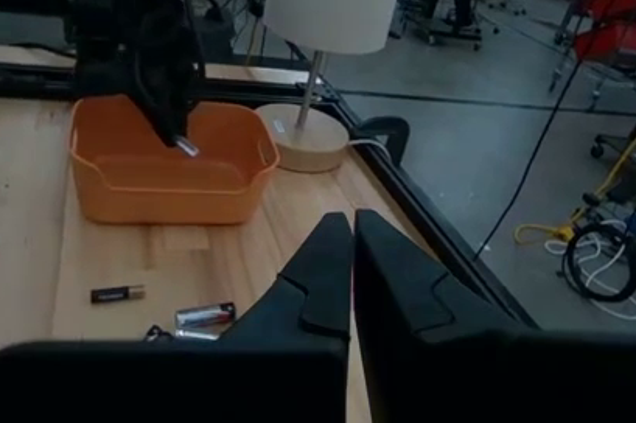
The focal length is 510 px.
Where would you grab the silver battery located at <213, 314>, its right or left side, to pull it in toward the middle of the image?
right
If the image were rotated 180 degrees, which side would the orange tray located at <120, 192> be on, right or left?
right
